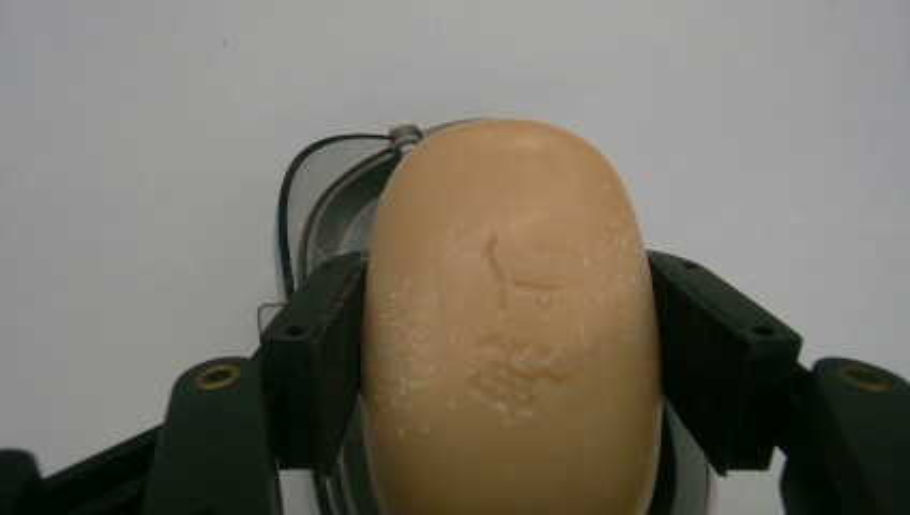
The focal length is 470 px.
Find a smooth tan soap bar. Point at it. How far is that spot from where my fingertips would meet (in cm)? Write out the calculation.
Where the fingertips would meet: at (494, 288), depth ≈ 11.4 cm
Smooth tan soap bar: at (509, 355), depth ≈ 7.4 cm
Forward = object depth - fingertip depth = 7.4 - 11.4 = -4.0 cm
Right of the fingertips ≈ -0.1 cm
Down from the fingertips ≈ 0.8 cm
Total distance = sqrt(forward^2 + right^2 + down^2) = sqrt((-4.0)^2 + (-0.1)^2 + 0.8^2) = 4.1 cm
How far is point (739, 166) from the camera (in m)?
0.196
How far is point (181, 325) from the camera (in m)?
0.161
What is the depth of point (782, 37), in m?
0.232
